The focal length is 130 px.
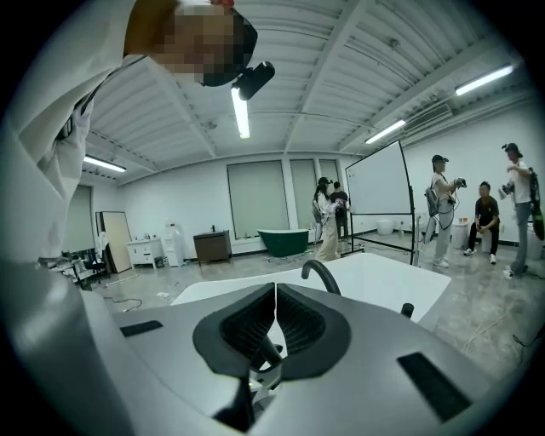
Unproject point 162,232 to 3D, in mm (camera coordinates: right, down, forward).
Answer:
(-4113, 594, 3885)

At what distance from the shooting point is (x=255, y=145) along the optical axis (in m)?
3.95

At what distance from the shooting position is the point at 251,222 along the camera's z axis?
421.6cm

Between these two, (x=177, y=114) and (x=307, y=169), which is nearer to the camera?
(x=177, y=114)

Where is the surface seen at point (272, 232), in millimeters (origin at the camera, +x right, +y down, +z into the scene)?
(-9, 427, 3590)

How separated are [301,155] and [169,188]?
495.7 centimetres

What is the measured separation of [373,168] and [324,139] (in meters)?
2.50

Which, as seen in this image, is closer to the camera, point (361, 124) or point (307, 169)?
point (361, 124)

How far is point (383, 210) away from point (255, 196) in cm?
350.4

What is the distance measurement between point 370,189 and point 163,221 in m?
6.22

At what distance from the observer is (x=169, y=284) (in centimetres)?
238.9

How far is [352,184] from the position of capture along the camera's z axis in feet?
8.31

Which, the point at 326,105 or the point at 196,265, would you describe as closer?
the point at 326,105

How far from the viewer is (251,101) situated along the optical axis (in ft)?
7.70

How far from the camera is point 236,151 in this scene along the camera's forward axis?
3.95 metres

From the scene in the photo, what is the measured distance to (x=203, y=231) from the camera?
13.224ft

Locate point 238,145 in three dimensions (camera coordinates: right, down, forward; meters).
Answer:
(-1.158, -2.359, 3.835)

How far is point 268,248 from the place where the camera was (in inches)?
145.02

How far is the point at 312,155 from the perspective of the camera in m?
4.31

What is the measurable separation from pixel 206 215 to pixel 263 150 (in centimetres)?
289.1

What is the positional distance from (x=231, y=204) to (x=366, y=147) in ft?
17.90
